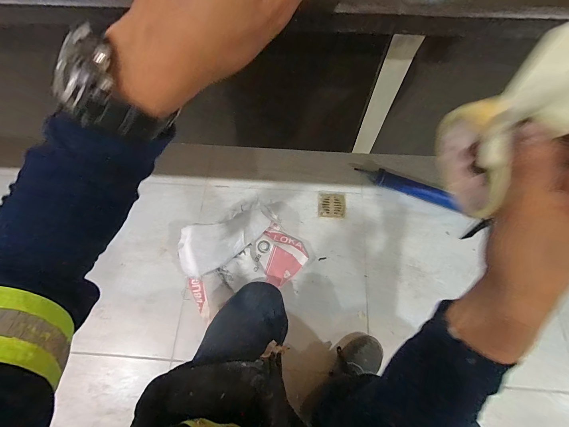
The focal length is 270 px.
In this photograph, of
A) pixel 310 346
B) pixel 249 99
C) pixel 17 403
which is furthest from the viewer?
pixel 310 346

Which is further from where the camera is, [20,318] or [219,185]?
[219,185]

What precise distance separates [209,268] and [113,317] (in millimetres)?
451

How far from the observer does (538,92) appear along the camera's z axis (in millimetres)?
145

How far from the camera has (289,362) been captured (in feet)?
2.754

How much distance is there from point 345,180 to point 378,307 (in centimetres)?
48.3

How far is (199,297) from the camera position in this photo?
0.851 metres

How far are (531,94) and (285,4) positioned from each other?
0.478 feet

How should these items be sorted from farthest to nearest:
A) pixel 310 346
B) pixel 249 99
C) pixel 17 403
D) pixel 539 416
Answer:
pixel 539 416
pixel 310 346
pixel 249 99
pixel 17 403

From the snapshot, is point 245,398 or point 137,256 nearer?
point 245,398

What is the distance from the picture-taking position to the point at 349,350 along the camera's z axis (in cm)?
77.4

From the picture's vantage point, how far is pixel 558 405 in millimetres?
872

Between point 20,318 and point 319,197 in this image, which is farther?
point 319,197

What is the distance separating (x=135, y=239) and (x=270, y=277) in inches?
21.22

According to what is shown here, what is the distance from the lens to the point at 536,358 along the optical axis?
96.9 cm

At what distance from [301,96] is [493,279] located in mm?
275

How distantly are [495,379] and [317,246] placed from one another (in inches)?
28.62

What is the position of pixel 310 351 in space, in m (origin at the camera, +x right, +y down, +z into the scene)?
(0.082, 0.434, 0.843)

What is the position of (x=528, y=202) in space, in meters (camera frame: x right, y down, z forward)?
(0.155, -0.007, 0.170)

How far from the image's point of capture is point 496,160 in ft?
0.603

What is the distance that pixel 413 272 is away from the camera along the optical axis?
2.945 ft

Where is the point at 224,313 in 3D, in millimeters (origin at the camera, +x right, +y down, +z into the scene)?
(-145, 241, 650)

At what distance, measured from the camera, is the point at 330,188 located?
1.053 metres
